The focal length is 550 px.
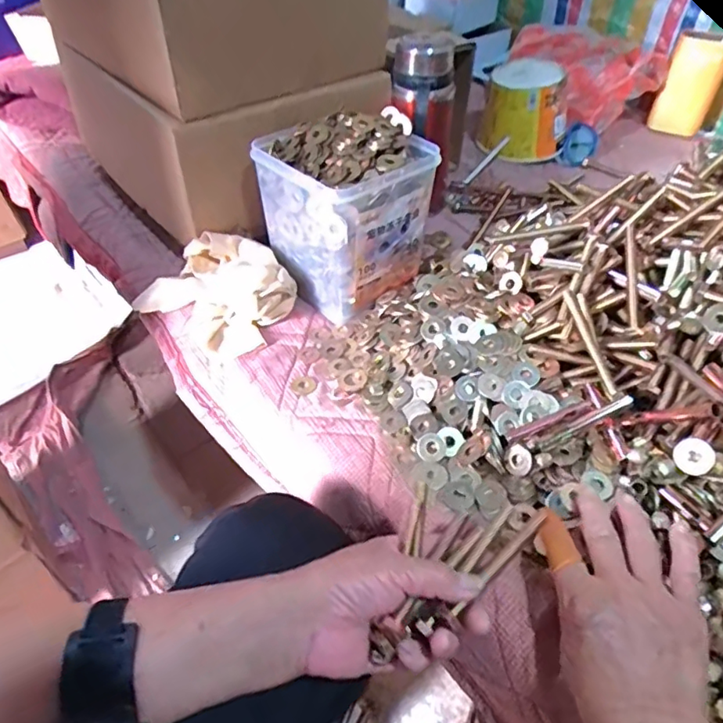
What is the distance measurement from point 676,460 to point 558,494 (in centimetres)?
8.9

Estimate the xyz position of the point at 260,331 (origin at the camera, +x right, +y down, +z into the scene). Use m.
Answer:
(-0.106, -0.032, 0.585)

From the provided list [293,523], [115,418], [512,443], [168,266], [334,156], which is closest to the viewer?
[293,523]

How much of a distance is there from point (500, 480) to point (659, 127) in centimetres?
77.7

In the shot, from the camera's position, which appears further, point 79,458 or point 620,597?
point 79,458

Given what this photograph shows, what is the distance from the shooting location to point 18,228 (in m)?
1.254

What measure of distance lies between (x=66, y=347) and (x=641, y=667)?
1465mm

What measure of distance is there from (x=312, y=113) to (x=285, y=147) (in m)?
0.063

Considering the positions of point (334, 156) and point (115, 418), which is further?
point (115, 418)

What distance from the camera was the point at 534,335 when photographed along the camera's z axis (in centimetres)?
52.2

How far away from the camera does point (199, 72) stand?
1.727 ft

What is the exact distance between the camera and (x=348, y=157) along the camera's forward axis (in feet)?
1.788

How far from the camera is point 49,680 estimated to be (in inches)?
11.58

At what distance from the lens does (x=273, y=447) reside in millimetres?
534

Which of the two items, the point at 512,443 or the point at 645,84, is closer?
the point at 512,443

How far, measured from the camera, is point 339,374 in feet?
1.809

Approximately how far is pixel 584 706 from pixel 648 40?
1045 mm

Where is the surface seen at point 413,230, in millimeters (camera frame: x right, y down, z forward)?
(55, -139, 589)

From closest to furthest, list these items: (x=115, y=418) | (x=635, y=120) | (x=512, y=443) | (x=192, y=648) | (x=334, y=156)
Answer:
1. (x=192, y=648)
2. (x=512, y=443)
3. (x=334, y=156)
4. (x=635, y=120)
5. (x=115, y=418)

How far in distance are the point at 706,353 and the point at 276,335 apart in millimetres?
395

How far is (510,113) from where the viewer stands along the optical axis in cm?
81.2

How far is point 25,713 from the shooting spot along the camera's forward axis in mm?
288

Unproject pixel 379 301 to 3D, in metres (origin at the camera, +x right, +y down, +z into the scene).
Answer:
(0.020, -0.066, 0.608)
